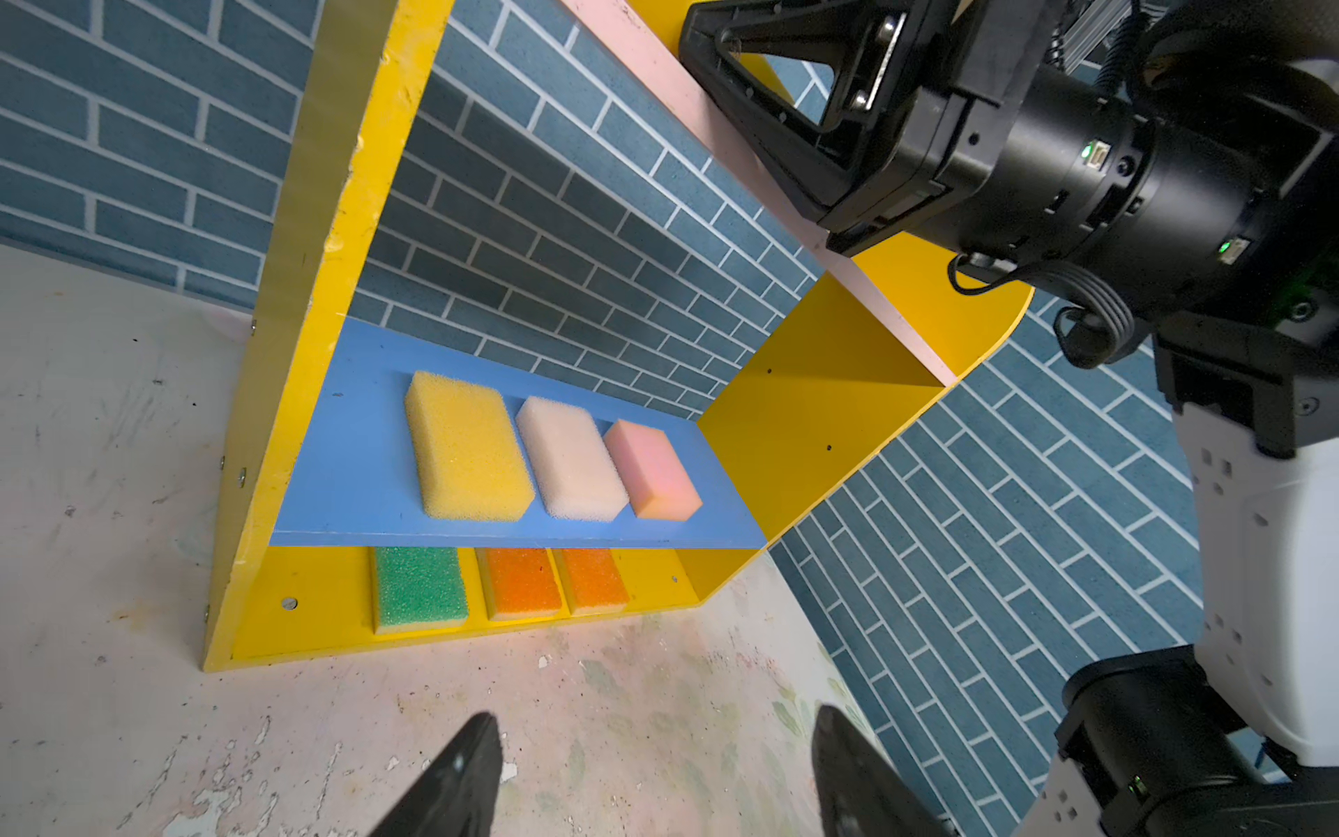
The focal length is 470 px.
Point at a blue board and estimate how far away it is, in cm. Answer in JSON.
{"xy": [351, 501], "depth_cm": 28.1}
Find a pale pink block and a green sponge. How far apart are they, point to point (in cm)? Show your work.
Pale pink block: pixel (657, 483), depth ≈ 44.8 cm
Green sponge: pixel (415, 573), depth ≈ 39.9 cm
Gap across the image ≈ 21.6 cm
Depth gap = 44.8 - 39.9 = 4.9 cm
Distance = sqrt(gap across the image^2 + depth gap^2) = sqrt(21.6^2 + 4.9^2) = 22.1 cm
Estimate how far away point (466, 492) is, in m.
0.307
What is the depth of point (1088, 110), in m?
0.137
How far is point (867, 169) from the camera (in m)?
0.150
